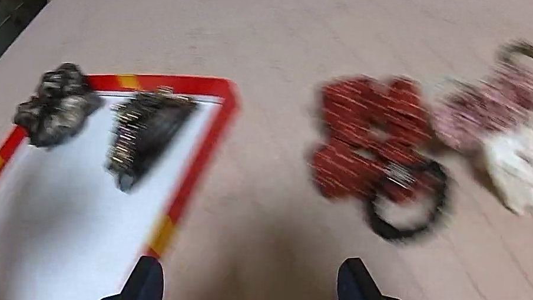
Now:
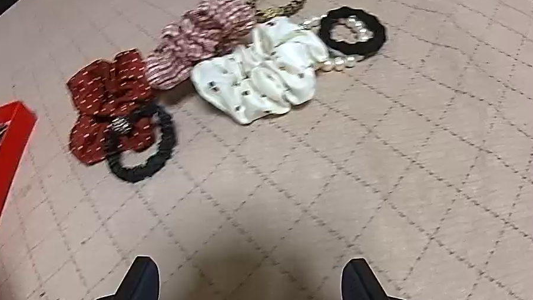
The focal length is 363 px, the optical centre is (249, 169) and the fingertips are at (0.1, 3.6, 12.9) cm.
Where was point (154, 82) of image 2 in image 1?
[443, 136]
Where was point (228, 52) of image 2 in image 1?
[515, 129]
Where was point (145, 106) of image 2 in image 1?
[421, 157]
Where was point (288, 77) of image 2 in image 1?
out of view
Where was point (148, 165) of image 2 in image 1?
[411, 226]
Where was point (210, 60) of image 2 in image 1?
[505, 135]
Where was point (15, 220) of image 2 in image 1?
[212, 236]
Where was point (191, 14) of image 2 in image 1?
[511, 85]
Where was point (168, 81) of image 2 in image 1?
[458, 141]
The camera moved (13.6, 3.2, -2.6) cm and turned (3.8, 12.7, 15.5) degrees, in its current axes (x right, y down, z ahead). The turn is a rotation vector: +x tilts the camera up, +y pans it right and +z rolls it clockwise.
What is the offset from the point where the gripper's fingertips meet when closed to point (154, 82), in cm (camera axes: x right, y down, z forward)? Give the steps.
In image 1: (443, 136)
Lens distortion: too large to triangulate
Depth by eye ≈ 24.8 cm
Right of the camera ≈ -6.8 cm
Down from the camera ≈ -6.2 cm
From the fingertips = (right, down, depth) - fingertips = (-6.8, -6.2, 24.8) - (0.1, 3.6, 12.9) = (-6.9, -9.8, 11.9) cm
Between the fingers? no
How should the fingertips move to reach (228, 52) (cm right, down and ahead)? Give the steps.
In image 1: (515, 129)
Lens distortion: too large to triangulate
Depth by eye ≈ 25.3 cm
Right of the camera ≈ -1.6 cm
Down from the camera ≈ -8.4 cm
From the fingertips = (right, down, depth) - fingertips = (-1.6, -8.4, 25.3) - (0.1, 3.6, 12.9) = (-1.7, -12.0, 12.4) cm
Between the fingers? no
